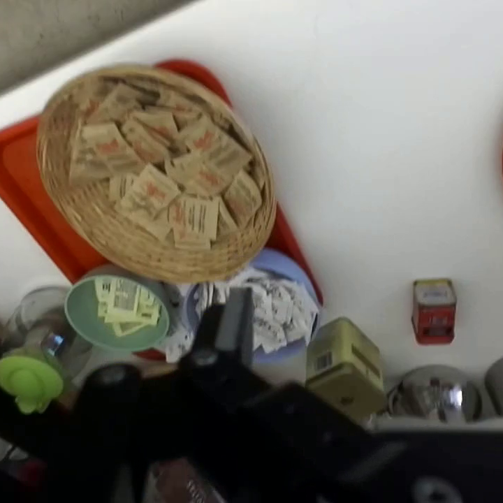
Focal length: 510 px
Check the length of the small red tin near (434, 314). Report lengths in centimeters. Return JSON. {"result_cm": 7.8}
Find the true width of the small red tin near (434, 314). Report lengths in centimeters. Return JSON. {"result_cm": 4.8}
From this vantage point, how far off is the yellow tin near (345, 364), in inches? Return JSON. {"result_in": 23.3}
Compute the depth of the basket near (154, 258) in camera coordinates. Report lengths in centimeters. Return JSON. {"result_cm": 54.1}
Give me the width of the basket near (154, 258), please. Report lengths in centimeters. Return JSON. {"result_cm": 22.4}
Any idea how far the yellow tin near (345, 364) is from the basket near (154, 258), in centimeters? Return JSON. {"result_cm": 24.6}
